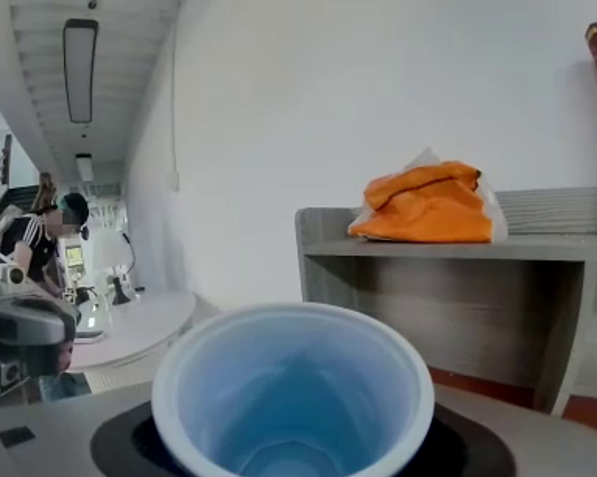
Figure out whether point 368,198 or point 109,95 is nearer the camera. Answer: point 368,198
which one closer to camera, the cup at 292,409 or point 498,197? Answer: the cup at 292,409
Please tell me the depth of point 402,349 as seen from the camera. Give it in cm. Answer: 8.4 centimeters
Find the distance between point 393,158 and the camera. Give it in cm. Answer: 35.1 centimeters
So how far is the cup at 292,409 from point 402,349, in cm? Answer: 6.5 centimeters
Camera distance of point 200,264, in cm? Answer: 101.5 centimeters
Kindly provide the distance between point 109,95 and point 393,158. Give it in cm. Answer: 300.5 centimeters
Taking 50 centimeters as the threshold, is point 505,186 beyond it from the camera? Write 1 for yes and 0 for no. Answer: 0
